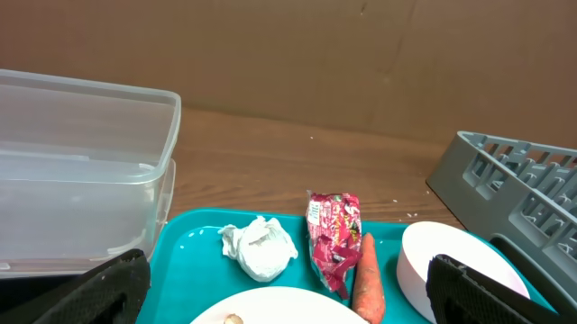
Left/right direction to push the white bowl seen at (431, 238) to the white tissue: left.
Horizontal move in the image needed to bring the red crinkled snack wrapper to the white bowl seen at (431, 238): right.
